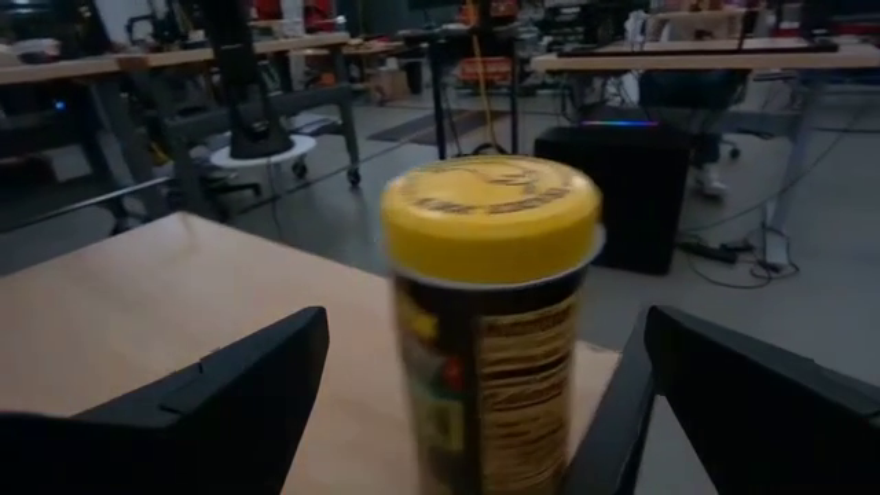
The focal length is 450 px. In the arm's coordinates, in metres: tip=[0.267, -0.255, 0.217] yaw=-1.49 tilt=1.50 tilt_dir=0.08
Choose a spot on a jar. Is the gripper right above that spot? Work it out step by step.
Jar: at (490, 316)
Spot straight below the gripper: (486, 324)
Offset right in the image: about 0.000 m
Offset up in the image: about -0.014 m
Image right, in the arm's axes = (cos(yaw), sin(yaw)) = (cos(-1.49), sin(-1.49)) = (0.081, -0.997)
Image up, in the arm's axes = (-sin(yaw), cos(yaw)) = (0.997, 0.081)
Move = offset right * image right + offset up * image up = 0.000 * (0.081, -0.997) + (-0.014) * (0.997, 0.081) = (-0.014, -0.001) m
Goal = tip + move = (0.267, -0.255) + (-0.014, -0.001) = (0.253, -0.256) m
Length of the move = sqrt((-0.014)^2 + (-0.001)^2) = 0.014 m
Lined up (within 0.02 m)? 0.014 < 0.02, so yes
